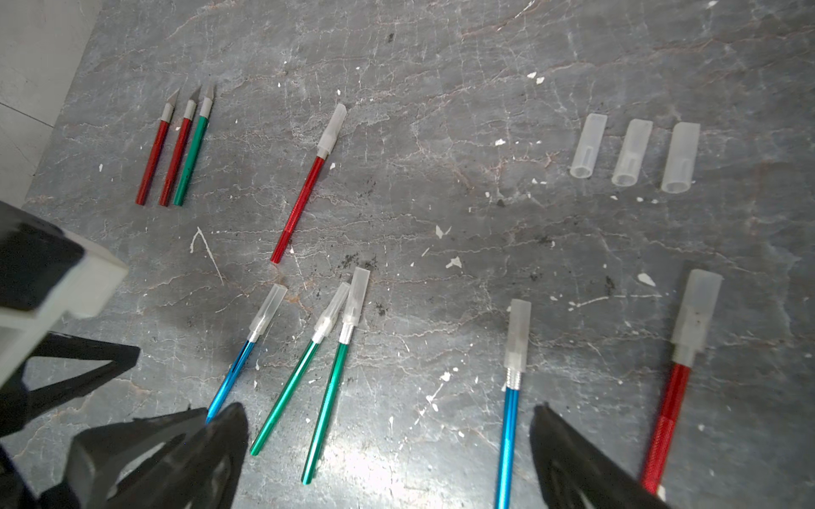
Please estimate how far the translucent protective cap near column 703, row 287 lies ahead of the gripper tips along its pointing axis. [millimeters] 69 millimeters
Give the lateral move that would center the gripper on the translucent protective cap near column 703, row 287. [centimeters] 16.7 centimeters to the right
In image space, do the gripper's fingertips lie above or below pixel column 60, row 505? above
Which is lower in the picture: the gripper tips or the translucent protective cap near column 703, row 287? the gripper tips
